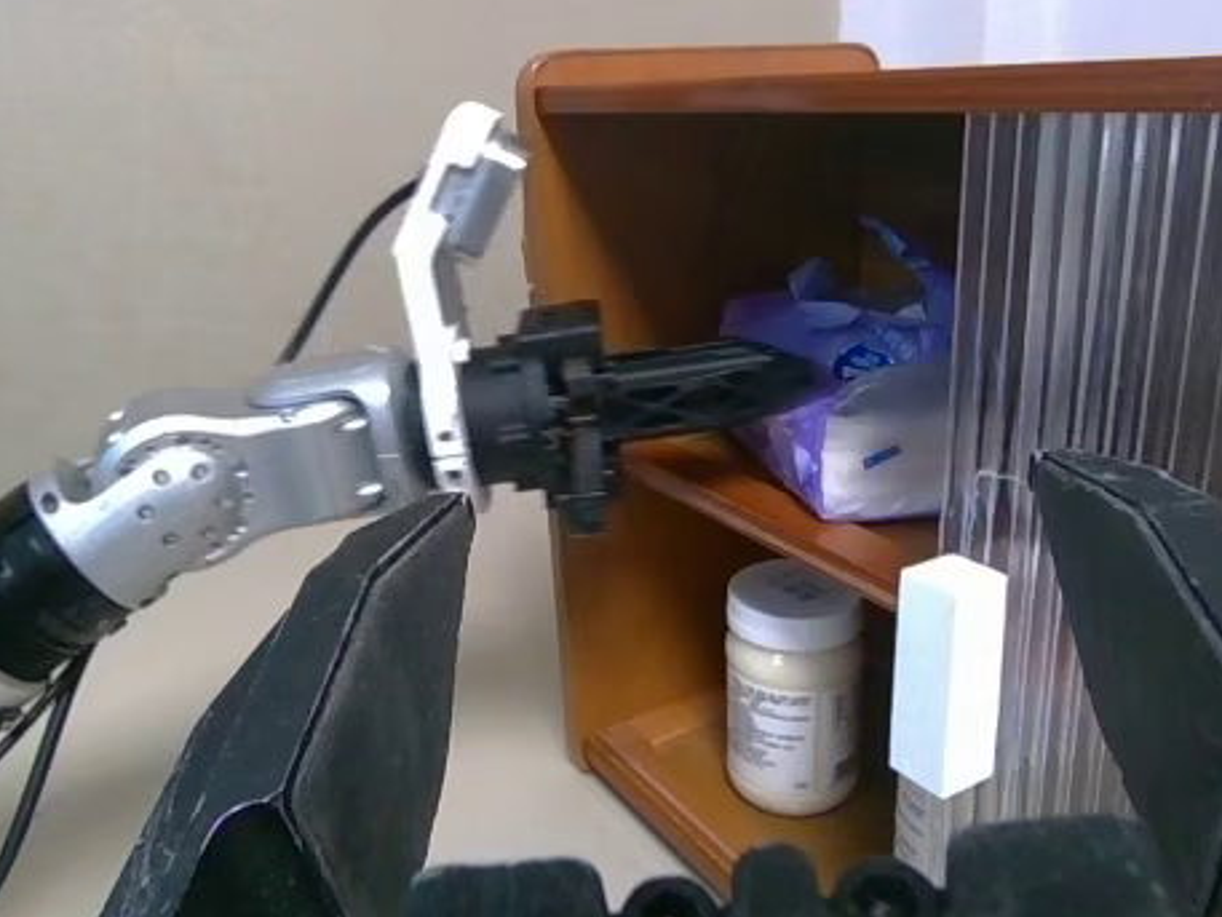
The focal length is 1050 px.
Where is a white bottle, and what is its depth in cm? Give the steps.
Location: (790, 648)
Endpoints: (728, 687), (857, 687)
Size in pixels = 857 - 728 = 129 px
Physical size: about 4.9 cm
Depth = focal length * physical size / size in pixels = 1050 * 4.9 / 129 = 39.9 cm
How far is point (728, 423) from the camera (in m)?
0.341
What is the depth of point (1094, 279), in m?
0.231
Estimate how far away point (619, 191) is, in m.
0.409
